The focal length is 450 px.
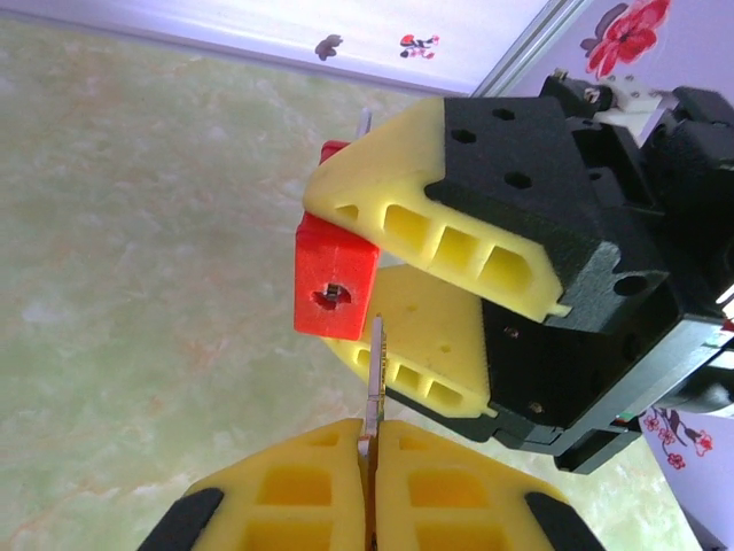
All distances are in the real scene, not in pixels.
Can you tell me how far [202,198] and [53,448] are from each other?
9.45 inches

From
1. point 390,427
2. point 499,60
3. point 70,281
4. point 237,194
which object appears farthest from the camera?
point 499,60

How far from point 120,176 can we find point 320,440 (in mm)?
407

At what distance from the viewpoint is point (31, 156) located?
0.375 meters

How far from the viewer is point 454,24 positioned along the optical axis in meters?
0.645

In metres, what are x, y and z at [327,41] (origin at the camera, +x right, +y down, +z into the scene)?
(-0.053, -0.313, 0.601)

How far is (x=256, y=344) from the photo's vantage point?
392 millimetres

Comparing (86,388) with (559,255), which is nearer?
(559,255)

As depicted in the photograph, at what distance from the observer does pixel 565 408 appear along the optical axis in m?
0.123

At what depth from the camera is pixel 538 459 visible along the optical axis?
47.8 centimetres

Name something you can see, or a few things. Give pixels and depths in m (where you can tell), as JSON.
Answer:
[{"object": "key", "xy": [374, 385]}, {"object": "red padlock", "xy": [335, 279], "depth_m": 0.115}]

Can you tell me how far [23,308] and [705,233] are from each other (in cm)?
39.4

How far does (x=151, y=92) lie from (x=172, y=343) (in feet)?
0.903

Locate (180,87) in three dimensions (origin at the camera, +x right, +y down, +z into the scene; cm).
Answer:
(-20.2, -20.3, 48.5)

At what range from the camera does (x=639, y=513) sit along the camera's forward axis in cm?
51.1

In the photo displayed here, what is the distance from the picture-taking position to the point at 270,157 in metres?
0.498

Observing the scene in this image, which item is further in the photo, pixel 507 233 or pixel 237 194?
pixel 237 194

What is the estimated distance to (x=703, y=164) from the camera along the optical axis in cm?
9.0
